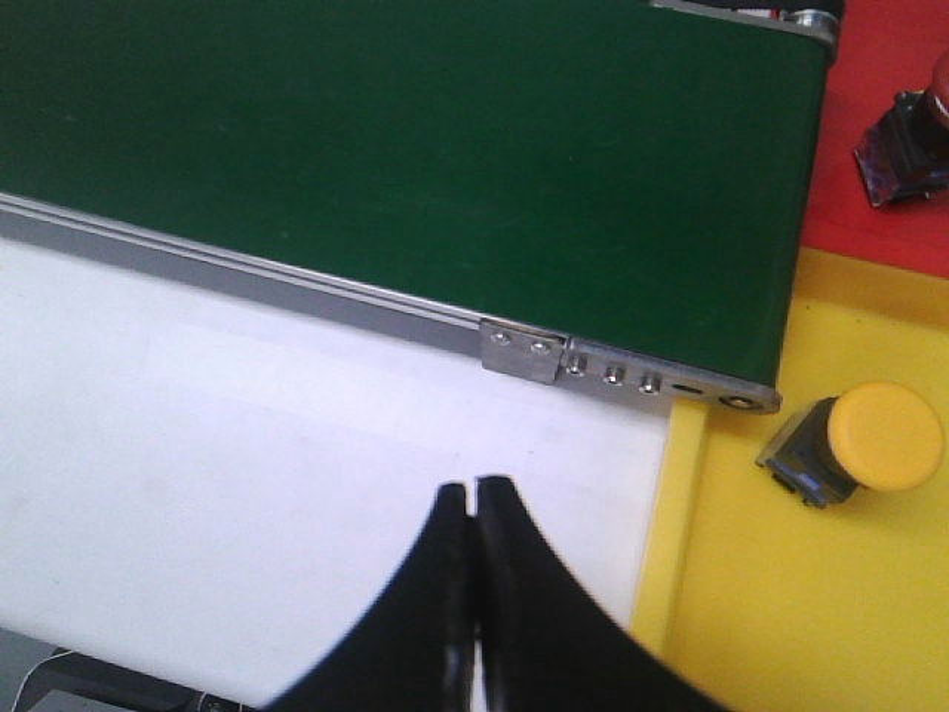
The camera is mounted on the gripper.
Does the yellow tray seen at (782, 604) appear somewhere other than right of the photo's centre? no
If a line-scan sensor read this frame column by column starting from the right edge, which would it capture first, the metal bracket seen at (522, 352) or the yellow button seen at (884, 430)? the yellow button
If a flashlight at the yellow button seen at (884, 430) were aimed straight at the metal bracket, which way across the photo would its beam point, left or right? left
